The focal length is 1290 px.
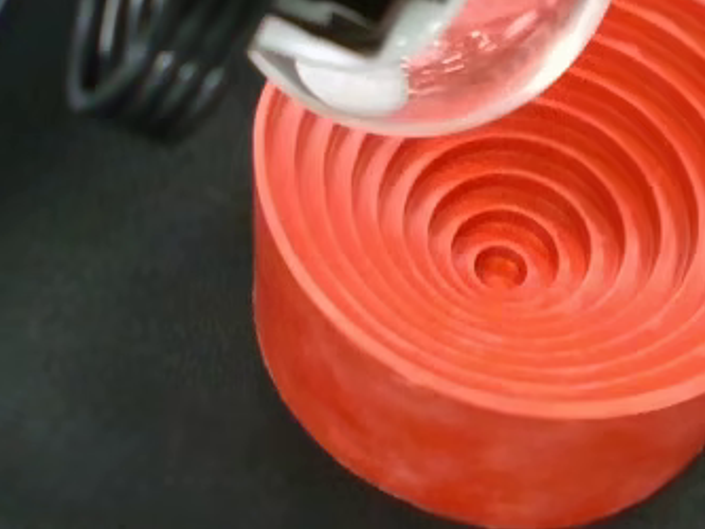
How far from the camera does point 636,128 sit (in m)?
0.221

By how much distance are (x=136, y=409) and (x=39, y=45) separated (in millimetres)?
86

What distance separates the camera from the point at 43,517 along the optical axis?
219mm

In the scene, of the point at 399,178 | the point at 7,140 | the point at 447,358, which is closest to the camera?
the point at 447,358

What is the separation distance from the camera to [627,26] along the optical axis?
0.221 meters

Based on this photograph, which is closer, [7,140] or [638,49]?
[638,49]

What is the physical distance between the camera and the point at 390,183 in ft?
0.709

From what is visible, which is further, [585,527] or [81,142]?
[81,142]

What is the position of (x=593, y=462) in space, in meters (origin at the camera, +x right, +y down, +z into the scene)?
(0.036, 0.030, 0.197)

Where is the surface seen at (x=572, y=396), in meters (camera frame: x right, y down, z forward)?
(0.031, 0.019, 0.185)

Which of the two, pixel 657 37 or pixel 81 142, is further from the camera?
pixel 81 142

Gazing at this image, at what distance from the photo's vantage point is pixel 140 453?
0.226 m

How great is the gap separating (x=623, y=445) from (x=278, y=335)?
0.185ft

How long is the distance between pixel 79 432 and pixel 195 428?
20 mm

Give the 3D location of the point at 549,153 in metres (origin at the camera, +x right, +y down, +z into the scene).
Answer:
(0.034, -0.019, 0.225)

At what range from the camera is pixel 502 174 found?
22.6cm

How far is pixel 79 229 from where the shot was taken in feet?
0.810

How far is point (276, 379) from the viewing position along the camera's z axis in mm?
225

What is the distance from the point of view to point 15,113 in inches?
10.20

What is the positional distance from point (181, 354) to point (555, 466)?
0.242 ft

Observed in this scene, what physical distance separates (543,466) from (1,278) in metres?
0.108

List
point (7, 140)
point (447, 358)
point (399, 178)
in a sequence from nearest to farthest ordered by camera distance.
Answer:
point (447, 358) < point (399, 178) < point (7, 140)

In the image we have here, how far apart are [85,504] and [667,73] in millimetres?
123
